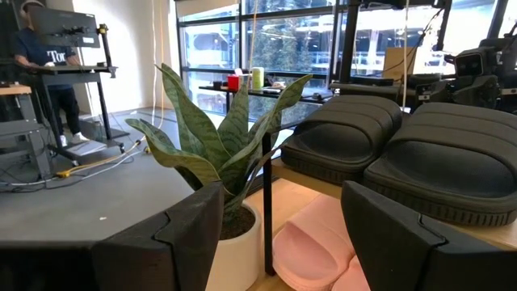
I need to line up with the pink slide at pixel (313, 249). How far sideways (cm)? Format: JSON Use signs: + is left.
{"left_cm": -5.6}

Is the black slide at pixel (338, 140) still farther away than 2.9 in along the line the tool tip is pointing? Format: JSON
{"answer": true}

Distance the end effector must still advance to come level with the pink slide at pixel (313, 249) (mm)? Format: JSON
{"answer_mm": 174}

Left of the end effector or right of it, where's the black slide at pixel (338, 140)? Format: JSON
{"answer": "right"}

